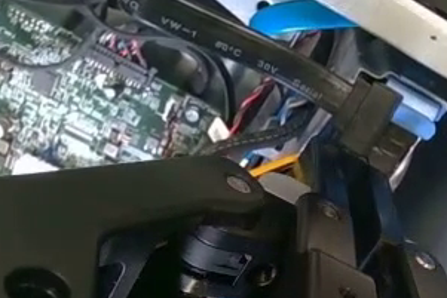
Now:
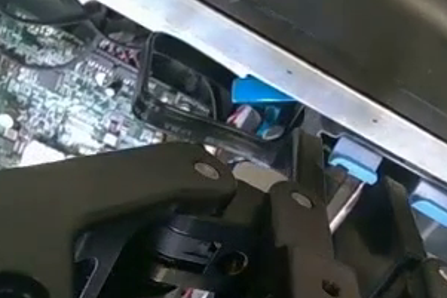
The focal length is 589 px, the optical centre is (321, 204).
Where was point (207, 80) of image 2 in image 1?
[221, 74]
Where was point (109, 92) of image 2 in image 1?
[109, 95]
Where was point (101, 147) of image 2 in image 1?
[101, 160]
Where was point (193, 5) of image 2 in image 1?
out of view
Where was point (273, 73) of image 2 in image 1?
out of view
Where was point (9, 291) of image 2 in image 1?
on the gripper
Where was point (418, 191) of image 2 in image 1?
out of view
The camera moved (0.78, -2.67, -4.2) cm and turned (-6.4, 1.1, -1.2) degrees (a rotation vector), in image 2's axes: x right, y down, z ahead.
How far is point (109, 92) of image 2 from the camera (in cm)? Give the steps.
In image 1: (109, 95)
Lens distortion: small
Without the rotation = (109, 95) rotated by (6.4, -1.1, 1.2) degrees = (93, 19)
Disparity in y = 19 - 92 = -73 px
Pixels from centre = 19 - 204 = -185 px
Depth = (focal length · move down - pixels from centre · move ahead) / disparity = (589 · (-2.67) - (-185) · (-4.2)) / (-73) = (-1572.63 - 777) / (-73) = -2349.63 / (-73) = 32.2 cm
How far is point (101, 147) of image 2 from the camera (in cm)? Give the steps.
In image 1: (101, 160)
Lens distortion: small
Without the rotation = (101, 160) rotated by (6.4, -1.1, 1.2) degrees = (86, 88)
Disparity in y = 88 - 147 = -59 px
Pixels from centre = 88 - 204 = -116 px
Depth = (focal length · move down - pixels from centre · move ahead) / disparity = (589 · (-2.67) - (-116) · (-4.2)) / (-59) = (-1572.63 - 487.2) / (-59) = -2059.83 / (-59) = 34.9 cm
